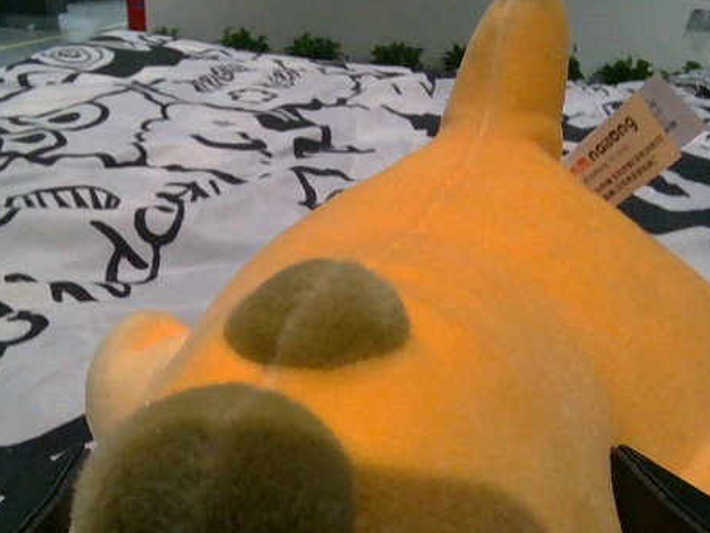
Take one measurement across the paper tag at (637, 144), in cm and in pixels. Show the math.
Physical size: about 2.2 cm
Edge pixels: (611, 117), (662, 171)
Apparent size = sqrt((662 - 611)^2 + (171 - 117)^2) = 74 px
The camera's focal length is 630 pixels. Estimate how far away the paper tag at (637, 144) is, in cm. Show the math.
Distance from the camera = focal length * physical size / apparent size = 630 * 2.2 / 74 = 18.7 cm
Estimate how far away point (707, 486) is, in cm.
11.5
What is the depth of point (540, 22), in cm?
18.0
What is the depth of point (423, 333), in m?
0.081
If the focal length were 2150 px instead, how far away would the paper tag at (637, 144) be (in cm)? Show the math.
Distance from the camera = focal length * physical size / apparent size = 2150 * 2.2 / 74 = 63.9 cm
